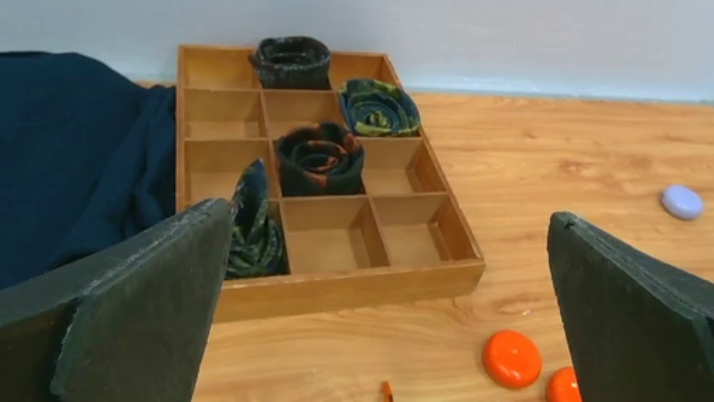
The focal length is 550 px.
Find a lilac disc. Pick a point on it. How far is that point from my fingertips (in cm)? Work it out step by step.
Where the fingertips would meet: at (384, 218), depth ≈ 14.9 cm
Lilac disc: at (682, 201), depth ≈ 67.6 cm
Forward = object depth - fingertip depth = 67.6 - 14.9 = 52.7 cm
Right of the fingertips ≈ 36.4 cm
Down from the fingertips ≈ 4.6 cm
Straight-line distance = sqrt(forward^2 + right^2 + down^2) = sqrt(52.7^2 + 36.4^2 + 4.6^2) = 64.2 cm
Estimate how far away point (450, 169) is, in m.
0.658
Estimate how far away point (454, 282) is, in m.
0.499
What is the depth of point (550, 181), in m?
0.679
